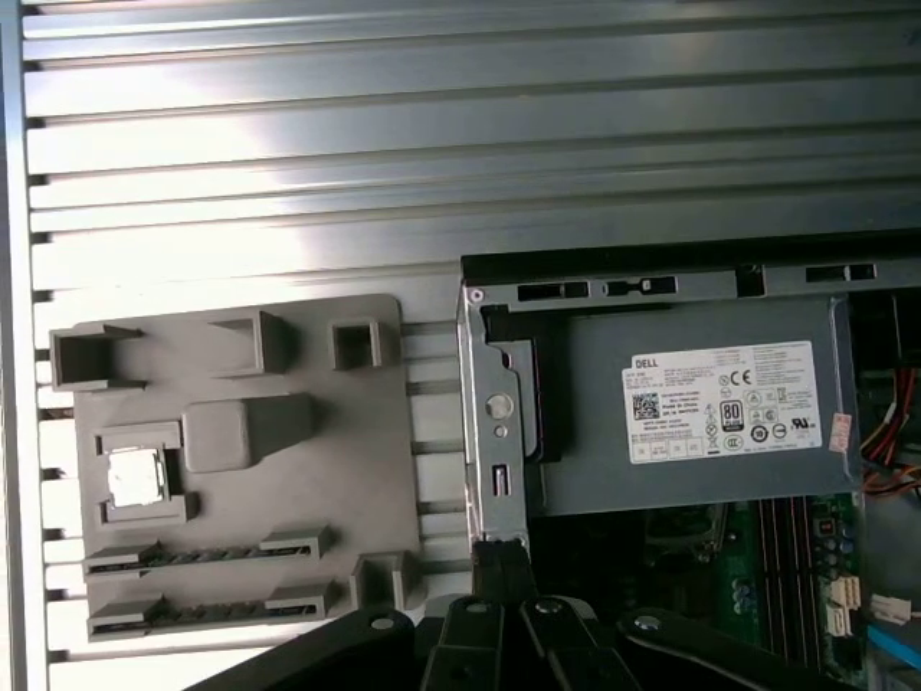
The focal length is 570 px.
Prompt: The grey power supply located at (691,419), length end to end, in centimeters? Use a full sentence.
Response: The estimated length of the grey power supply located at (691,419) is 11.4 cm.

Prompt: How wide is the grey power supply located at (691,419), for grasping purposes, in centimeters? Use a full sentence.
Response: The physical width of the grey power supply located at (691,419) comes out to 7.8 cm.

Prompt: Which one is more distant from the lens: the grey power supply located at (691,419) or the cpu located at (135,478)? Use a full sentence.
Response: Out of the grey power supply located at (691,419) and the cpu located at (135,478), the one further from the camera is the cpu.

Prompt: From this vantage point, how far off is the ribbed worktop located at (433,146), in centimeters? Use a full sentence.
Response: Relative to the camera, the ribbed worktop located at (433,146) sits at a depth of 38.8 cm.

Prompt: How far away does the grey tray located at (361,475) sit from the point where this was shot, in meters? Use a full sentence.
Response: The distance between the lens and the grey tray located at (361,475) is 0.373 m.

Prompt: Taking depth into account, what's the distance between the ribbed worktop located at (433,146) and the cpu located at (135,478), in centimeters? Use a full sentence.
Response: A string stretched from the ribbed worktop located at (433,146) to the cpu located at (135,478) would measure 29.2 cm.

